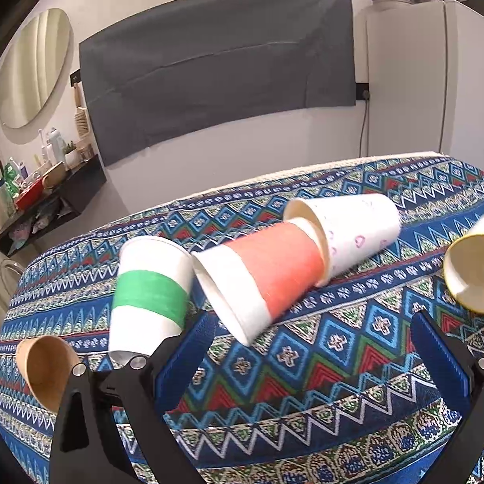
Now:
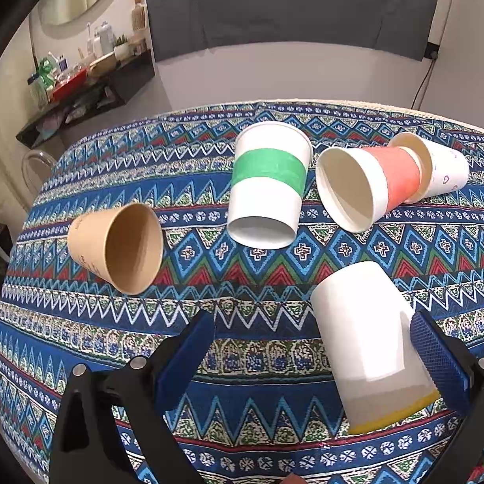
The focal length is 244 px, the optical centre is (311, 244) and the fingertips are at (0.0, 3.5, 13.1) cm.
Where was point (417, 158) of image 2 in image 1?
[312, 230]
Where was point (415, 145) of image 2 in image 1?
[307, 214]
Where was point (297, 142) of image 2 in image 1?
[170, 254]
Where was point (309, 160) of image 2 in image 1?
[189, 270]
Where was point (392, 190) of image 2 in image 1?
[269, 287]
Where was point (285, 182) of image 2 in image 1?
[146, 307]
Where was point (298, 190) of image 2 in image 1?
[166, 312]
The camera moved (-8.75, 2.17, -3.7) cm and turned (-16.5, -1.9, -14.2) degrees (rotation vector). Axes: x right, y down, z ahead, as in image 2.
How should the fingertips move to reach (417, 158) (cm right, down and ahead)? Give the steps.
Match in image 1: (312, 230)
Lens distortion: too large to triangulate
Estimated depth ≈ 20.9 cm
Right of the camera ≈ 10.2 cm
Down from the camera ≈ -8.3 cm
From the fingertips = (right, down, depth) − fingertips = (10.2, -8.3, 20.9) − (0.0, 3.5, 13.1) = (10.2, -11.8, 7.8) cm
Is that point where the fingertips would close? no
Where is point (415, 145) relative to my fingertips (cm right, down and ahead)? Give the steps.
Match in image 1: (307, 214)
Lens distortion: too large to triangulate
Estimated depth ≈ 20.9 cm
Right of the camera ≈ 10.1 cm
Down from the camera ≈ -9.7 cm
From the fingertips = (right, down, depth) − fingertips = (10.1, -9.7, 20.9) − (0.0, 3.5, 13.1) = (10.1, -13.2, 7.8) cm
Is that point where the fingertips would close? no
